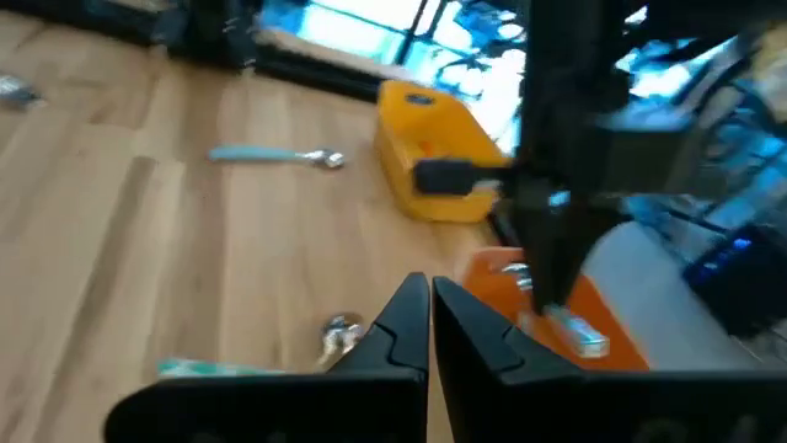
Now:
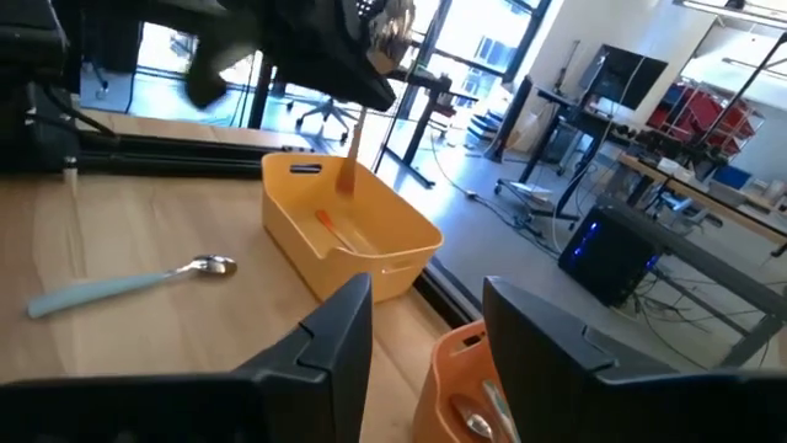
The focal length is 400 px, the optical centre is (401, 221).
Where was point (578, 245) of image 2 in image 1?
[713, 260]
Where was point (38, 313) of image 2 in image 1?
[213, 158]
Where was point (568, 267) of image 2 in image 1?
[694, 281]
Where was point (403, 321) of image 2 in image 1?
[466, 240]
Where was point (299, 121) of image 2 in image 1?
[441, 69]
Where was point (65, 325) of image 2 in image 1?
[229, 171]
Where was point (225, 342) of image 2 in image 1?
[323, 212]
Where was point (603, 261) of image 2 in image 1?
[739, 284]
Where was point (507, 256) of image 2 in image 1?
[621, 249]
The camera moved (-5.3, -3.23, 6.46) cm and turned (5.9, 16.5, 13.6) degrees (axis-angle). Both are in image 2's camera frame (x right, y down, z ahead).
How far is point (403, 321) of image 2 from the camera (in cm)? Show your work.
Same point in image 1: (466, 240)
Lens distortion: small
With the camera's turn undone = (466, 240) rotated by (-5.9, -16.5, -13.6) degrees = (359, 279)
Parallax in x = 359 - 403 = -44 px
Pixels from centre = 359 - 401 = -42 px
Depth = (focal length · move right - pixels from centre · move ahead) / parallax = (400 · (-5.3) - (-42) · 6.46) / (-44) = (-2120 - (-271.32)) / (-44) = -1848.68 / (-44) = 42.0 cm
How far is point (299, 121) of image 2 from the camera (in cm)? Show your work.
Same point in image 1: (441, 69)
Lens distortion: small
With the camera's turn undone = (441, 69) rotated by (-5.9, -16.5, -13.6) degrees = (294, 120)
Parallax in x = 294 - 299 = -5 px, too small to triangulate
Depth by eye ≈ 339.0 cm
